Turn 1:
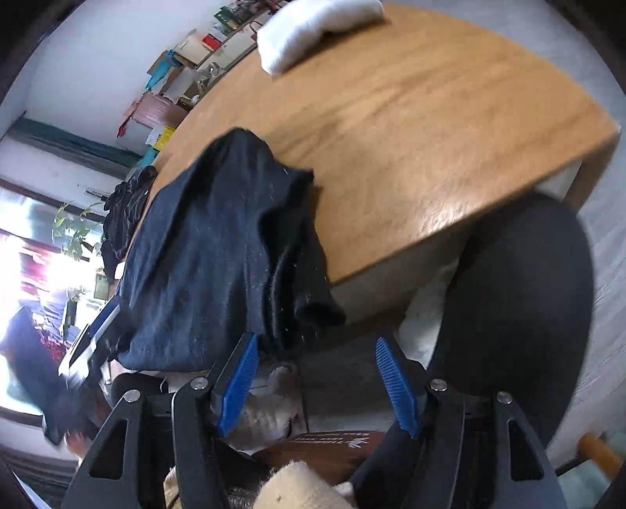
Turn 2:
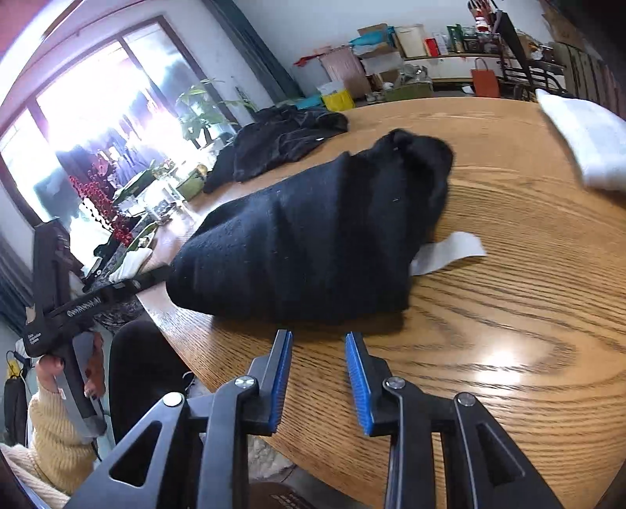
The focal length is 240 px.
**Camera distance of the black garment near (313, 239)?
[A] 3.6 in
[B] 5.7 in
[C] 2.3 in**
[B]

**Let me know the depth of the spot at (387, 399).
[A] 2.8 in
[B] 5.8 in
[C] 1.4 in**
[A]

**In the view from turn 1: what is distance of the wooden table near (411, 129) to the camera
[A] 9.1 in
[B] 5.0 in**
[B]

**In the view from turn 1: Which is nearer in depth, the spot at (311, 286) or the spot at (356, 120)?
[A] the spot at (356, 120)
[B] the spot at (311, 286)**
[B]

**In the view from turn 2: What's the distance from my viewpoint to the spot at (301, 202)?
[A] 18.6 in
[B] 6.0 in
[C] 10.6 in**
[B]

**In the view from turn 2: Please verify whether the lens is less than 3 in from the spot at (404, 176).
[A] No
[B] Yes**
[A]

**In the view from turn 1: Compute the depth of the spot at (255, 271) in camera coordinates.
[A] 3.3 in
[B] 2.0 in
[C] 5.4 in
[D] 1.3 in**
[C]

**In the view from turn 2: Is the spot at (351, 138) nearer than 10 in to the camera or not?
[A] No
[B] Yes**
[A]

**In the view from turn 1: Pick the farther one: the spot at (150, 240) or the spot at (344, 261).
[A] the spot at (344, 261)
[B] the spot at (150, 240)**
[B]

